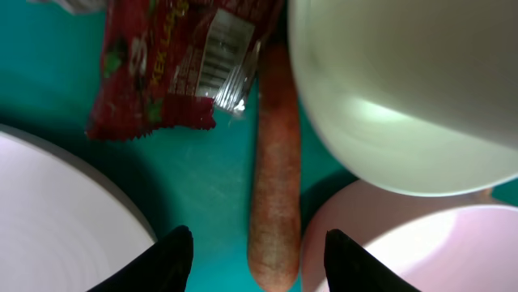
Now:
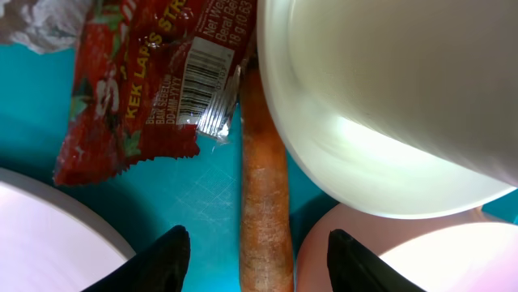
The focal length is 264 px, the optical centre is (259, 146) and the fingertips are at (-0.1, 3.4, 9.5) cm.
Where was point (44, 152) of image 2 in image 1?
[62, 115]
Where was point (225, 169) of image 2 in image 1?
[239, 144]
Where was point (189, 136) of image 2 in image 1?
[206, 109]
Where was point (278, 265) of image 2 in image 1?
[286, 240]
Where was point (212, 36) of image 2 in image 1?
[234, 10]
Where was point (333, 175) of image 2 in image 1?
[351, 149]
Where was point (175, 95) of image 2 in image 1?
[195, 66]
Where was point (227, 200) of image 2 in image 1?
[239, 176]
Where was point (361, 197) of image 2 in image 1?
[378, 174]
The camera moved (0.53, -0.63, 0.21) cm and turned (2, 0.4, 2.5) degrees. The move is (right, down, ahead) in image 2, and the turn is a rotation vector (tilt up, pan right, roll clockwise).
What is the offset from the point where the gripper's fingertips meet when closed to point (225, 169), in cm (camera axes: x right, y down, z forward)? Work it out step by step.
Match in image 1: (239, 144)
Lens distortion: small, but the parallax is too slight for a reliable depth
Estimated depth ~ 12.2 cm
Right of the camera = (x - centre x) * depth / focal length = (225 - 259) * 12.2 / 264 = -1.6 cm
Down from the camera = (y - centre y) * depth / focal length = (169 - 146) * 12.2 / 264 = 1.1 cm
Offset = (right, down, depth) - fingertips = (-1.6, 1.1, 12.2) - (-0.1, 3.4, 9.5) = (-1.5, -2.3, 2.7) cm
Would the fingertips close on that exact spot? no
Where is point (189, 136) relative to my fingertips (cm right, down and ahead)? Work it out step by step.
Match in image 1: (206, 109)
Lens distortion: small
Without the rotation = (206, 109) rotated by (-2, -0.4, -2.5) degrees = (203, 121)
Disparity in y = 121 - 136 = -15 px
Pixels from centre = 121 - 146 = -25 px
Depth = (focal length * move down - pixels from centre * move ahead) / disparity = (264 * (-0.63) - (-25) * 0.21) / (-15) = (-166.32 - (-5.25)) / (-15) = -161.07 / (-15) = 10.7 cm
Right of the camera = (x - centre x) * depth / focal length = (189 - 259) * 10.7 / 264 = -2.8 cm
Down from the camera = (y - centre y) * depth / focal length = (136 - 146) * 10.7 / 264 = -0.4 cm
Offset = (right, down, depth) - fingertips = (-2.8, -0.4, 10.7) - (-0.1, 3.4, 9.5) = (-2.7, -3.8, 1.2) cm
Would the fingertips close on that exact spot? no
